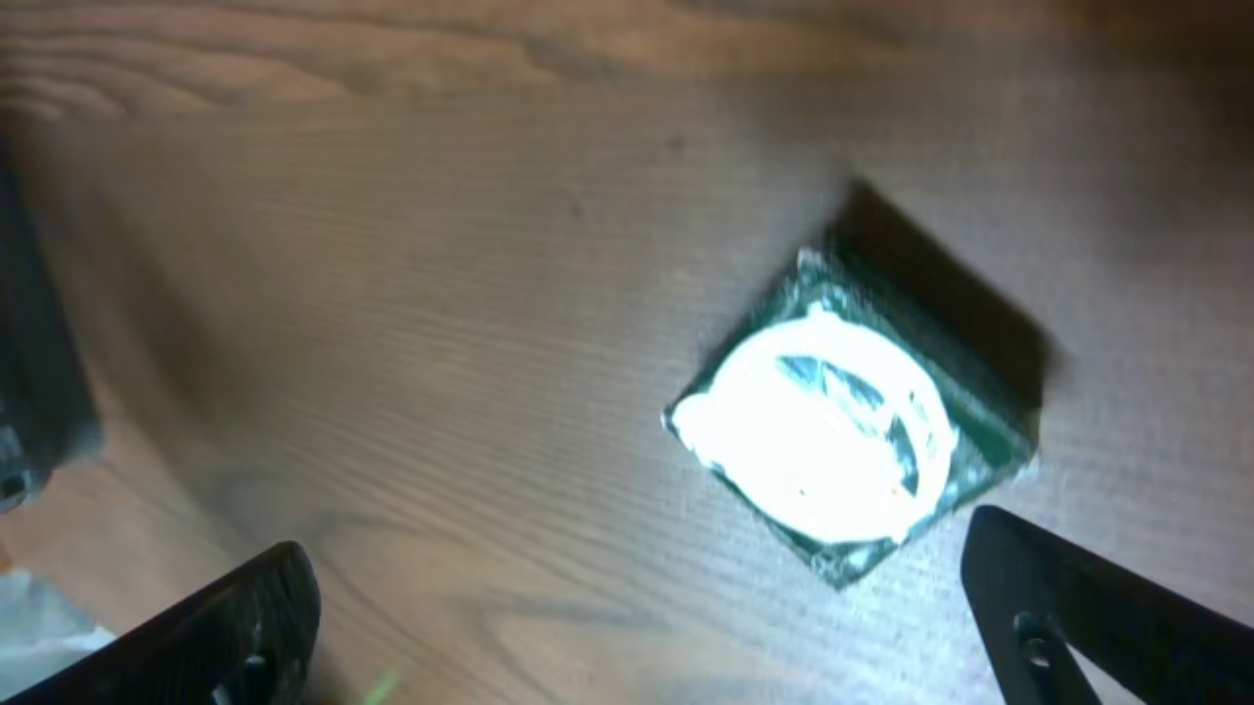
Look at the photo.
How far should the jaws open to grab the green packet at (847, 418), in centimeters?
roughly 6.0 cm
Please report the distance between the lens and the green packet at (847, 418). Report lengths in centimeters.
roughly 13.8 cm
